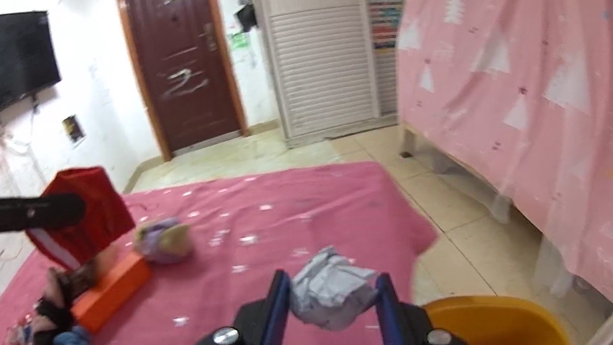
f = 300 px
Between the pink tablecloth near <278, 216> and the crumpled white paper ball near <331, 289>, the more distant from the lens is the pink tablecloth.
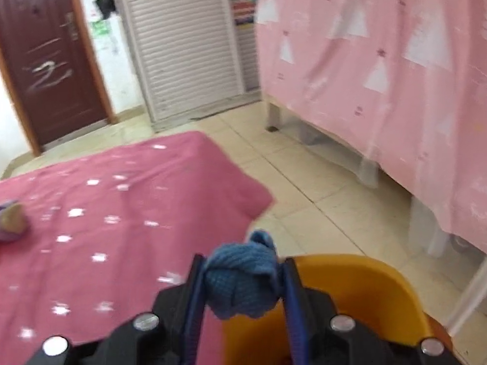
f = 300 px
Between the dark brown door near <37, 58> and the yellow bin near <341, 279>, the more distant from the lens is the dark brown door.
